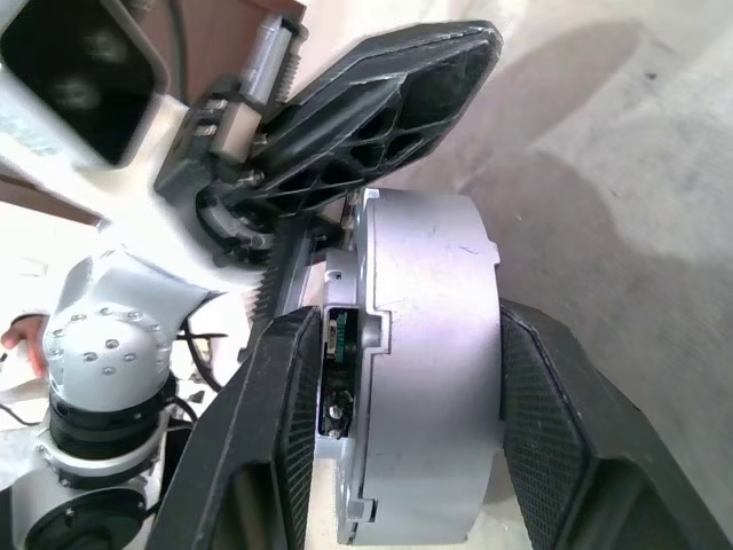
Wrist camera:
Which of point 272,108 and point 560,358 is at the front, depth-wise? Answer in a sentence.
Of point 272,108 and point 560,358, nearest the camera position is point 560,358.
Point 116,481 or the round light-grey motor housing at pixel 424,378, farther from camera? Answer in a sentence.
Of point 116,481 and the round light-grey motor housing at pixel 424,378, the one farther from the camera is point 116,481.
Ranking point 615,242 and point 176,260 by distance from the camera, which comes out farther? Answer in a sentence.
Of point 615,242 and point 176,260, the one farther from the camera is point 176,260.
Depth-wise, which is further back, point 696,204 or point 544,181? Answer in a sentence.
Of point 696,204 and point 544,181, the camera is farther from point 544,181.
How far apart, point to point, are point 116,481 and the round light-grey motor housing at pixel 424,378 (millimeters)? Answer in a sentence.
The real-world distance between point 116,481 and the round light-grey motor housing at pixel 424,378 is approximately 228 millimetres.
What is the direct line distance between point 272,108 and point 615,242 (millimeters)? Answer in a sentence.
The segment joining point 272,108 and point 615,242 has a length of 93 millimetres.
